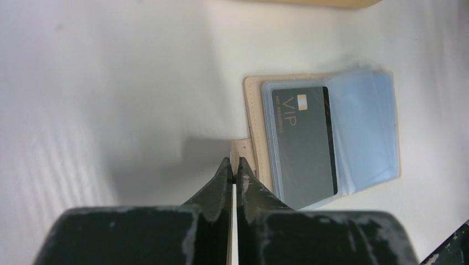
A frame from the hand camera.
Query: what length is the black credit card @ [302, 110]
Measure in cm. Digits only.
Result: 8.6
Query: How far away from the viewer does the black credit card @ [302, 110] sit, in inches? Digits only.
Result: 6.9
